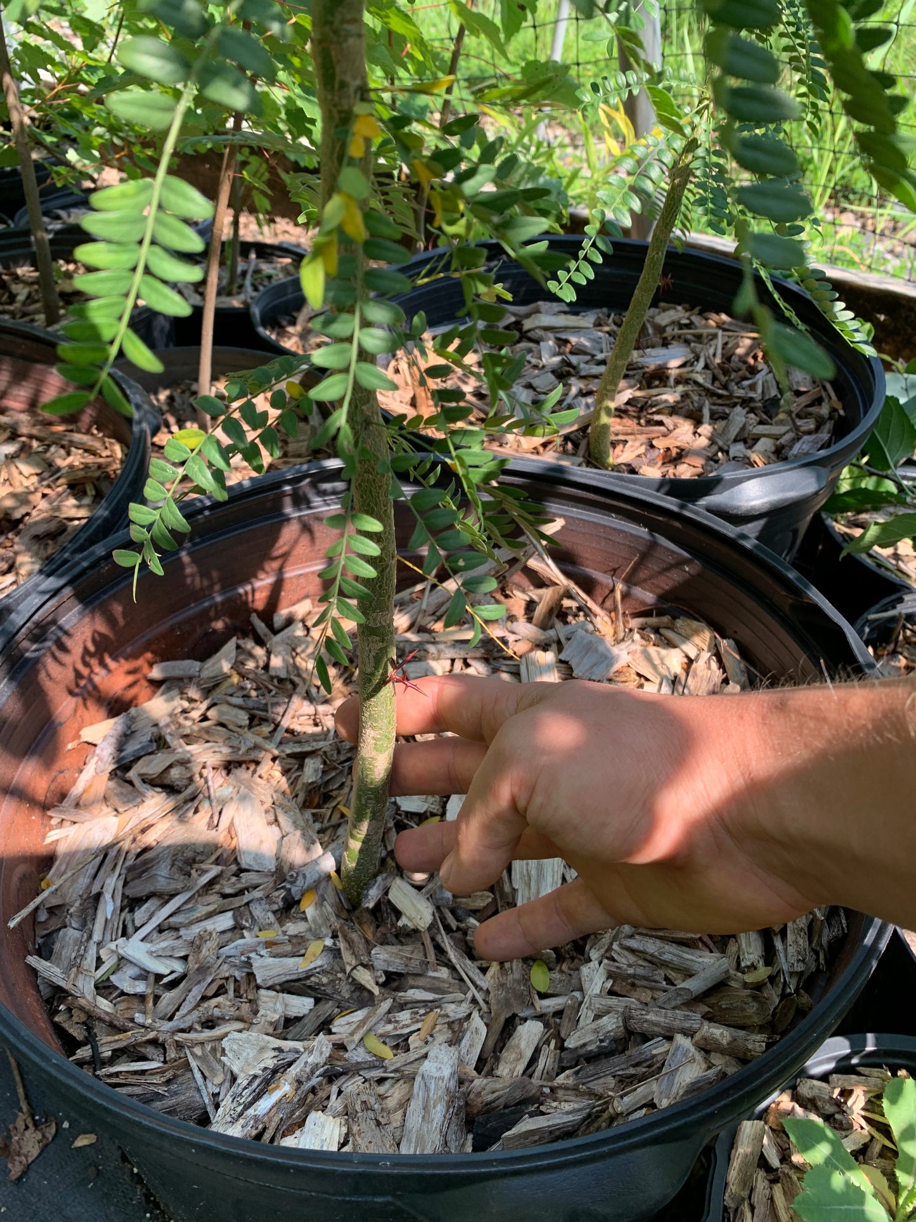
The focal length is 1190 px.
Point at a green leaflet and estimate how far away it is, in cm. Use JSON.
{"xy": [154, 59], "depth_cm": 37.7}
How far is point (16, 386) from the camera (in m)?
0.955
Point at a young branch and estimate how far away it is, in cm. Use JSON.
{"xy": [638, 308], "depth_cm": 78.8}
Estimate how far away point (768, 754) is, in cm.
54.4
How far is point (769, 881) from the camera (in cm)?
56.8
